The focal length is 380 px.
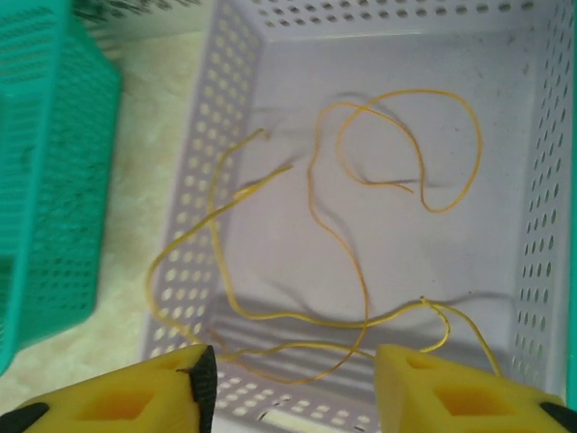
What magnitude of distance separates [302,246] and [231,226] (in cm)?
7.0

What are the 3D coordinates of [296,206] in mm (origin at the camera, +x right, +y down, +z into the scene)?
(7, -9, 332)

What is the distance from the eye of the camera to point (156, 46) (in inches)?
16.85

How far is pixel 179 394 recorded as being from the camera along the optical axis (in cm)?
6.9

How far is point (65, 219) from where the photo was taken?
0.34 metres

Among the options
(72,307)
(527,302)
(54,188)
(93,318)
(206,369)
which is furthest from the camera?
(93,318)

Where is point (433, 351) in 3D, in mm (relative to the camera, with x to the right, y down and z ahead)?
(106, 98, 274)

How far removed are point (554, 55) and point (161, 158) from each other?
13.55 inches

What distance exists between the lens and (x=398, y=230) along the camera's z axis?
29.8 cm

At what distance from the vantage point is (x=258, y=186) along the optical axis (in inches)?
13.63

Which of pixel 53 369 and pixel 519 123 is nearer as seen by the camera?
pixel 519 123

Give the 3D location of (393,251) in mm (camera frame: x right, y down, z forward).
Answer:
(83, 28, 297)

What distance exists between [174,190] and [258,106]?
0.13 metres

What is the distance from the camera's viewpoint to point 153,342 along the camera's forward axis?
276mm

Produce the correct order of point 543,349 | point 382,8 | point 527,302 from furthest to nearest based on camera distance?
point 382,8
point 527,302
point 543,349

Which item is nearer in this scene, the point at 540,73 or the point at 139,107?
the point at 540,73

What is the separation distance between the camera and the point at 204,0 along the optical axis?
1.199ft

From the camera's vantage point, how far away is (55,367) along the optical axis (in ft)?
1.31

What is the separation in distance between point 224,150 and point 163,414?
0.29 meters

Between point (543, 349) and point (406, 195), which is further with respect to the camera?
point (406, 195)

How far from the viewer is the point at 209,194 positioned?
319 mm

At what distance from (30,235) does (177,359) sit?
0.917ft
